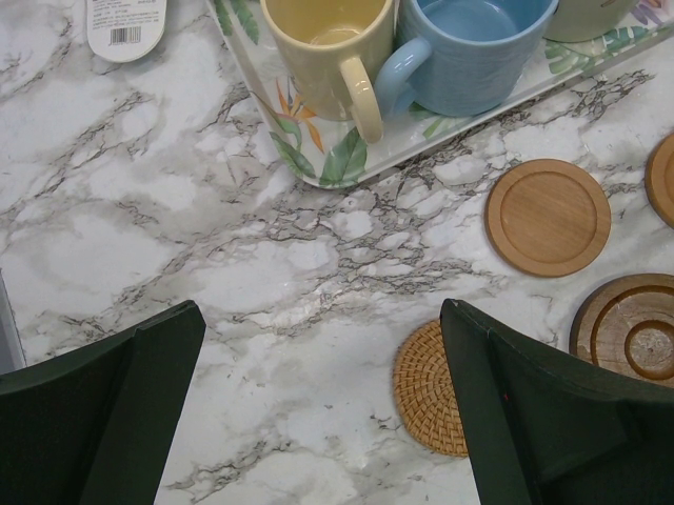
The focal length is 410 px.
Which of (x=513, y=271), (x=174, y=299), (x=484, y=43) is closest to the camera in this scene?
(x=484, y=43)

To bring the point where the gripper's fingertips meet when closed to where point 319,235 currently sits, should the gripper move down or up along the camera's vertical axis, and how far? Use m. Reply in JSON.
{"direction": "up", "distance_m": 0.036}

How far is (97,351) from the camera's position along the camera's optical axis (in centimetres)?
9.4

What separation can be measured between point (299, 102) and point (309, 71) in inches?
2.81

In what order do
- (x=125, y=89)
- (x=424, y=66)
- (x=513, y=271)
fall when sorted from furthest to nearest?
(x=125, y=89), (x=513, y=271), (x=424, y=66)

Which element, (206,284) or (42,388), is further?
(206,284)

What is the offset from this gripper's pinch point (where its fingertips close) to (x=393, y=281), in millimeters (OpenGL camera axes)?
(47, 1, -165)

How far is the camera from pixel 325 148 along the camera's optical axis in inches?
12.93

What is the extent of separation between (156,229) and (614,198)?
0.359 meters

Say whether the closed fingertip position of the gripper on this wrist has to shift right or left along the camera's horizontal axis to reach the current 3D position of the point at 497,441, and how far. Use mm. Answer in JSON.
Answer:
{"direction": "right", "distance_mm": 45}

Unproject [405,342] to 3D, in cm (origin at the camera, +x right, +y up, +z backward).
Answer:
(4.8, -6.3, -30.7)

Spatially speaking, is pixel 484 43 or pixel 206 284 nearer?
pixel 484 43

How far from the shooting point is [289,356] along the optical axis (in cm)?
31.4

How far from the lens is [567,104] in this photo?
32.0 cm

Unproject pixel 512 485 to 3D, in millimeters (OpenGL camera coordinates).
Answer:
(39, -51, -92)

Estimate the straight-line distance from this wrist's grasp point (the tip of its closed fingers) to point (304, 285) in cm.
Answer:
17.2

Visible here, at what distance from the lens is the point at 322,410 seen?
307mm

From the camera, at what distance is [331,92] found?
0.939 feet

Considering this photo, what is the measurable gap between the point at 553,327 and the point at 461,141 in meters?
0.157

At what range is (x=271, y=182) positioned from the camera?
33.3cm

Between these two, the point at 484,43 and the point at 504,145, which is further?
the point at 504,145

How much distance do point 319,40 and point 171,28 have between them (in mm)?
139

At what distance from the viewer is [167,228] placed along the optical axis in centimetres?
33.5

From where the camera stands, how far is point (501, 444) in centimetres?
9.8

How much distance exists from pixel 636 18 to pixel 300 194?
29.6 centimetres

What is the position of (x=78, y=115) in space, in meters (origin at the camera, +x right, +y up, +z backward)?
(-0.229, 0.125, -0.356)

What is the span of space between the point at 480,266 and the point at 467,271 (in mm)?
11
